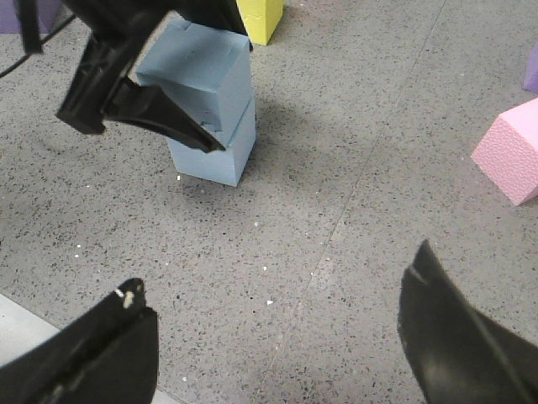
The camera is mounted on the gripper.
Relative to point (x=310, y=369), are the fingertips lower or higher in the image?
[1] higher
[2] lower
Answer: 1
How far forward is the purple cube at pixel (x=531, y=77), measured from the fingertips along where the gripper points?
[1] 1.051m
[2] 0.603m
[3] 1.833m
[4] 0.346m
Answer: 4
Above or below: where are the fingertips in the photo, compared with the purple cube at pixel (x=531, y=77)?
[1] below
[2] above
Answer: 1
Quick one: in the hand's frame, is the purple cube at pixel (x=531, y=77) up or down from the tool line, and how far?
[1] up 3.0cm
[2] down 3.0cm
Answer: 1
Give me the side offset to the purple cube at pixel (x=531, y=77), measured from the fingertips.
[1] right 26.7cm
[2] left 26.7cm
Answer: 1
